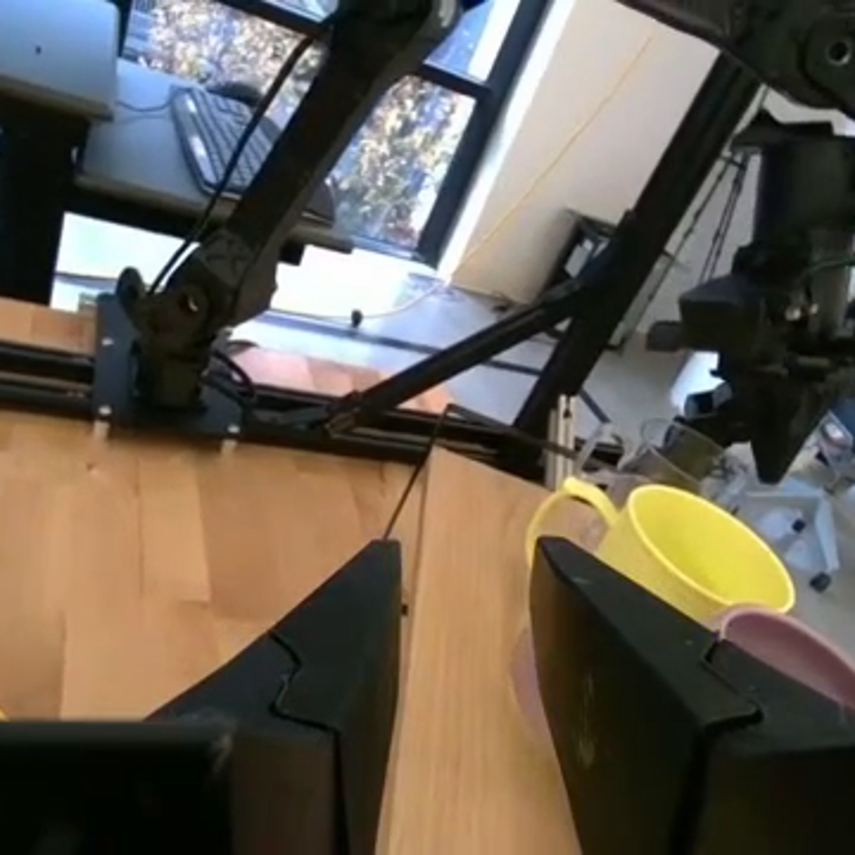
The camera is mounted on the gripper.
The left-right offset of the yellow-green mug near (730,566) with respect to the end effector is 15.8 cm to the right.
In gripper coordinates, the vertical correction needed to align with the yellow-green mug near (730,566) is 14.0 cm down.
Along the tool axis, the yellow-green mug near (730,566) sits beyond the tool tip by 24.7 cm.
